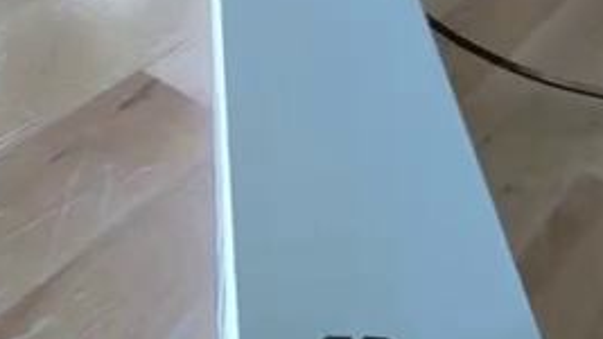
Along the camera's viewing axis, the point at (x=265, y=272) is 13.0 cm out.
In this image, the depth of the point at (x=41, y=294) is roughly 16.0 cm.
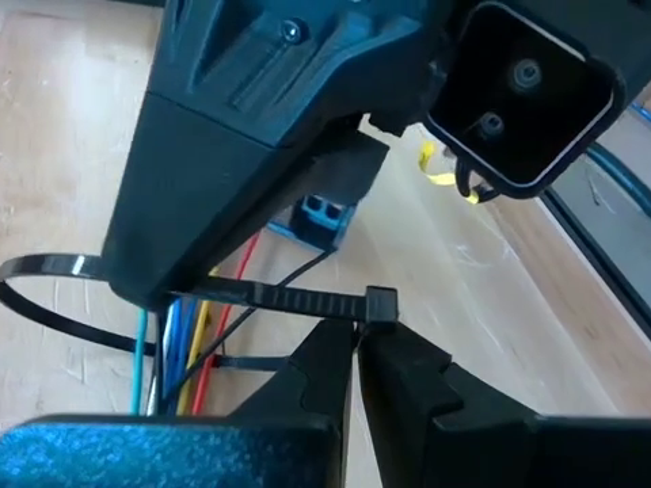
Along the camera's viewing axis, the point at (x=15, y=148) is 19.4 cm out.
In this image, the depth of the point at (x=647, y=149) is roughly 216.6 cm.
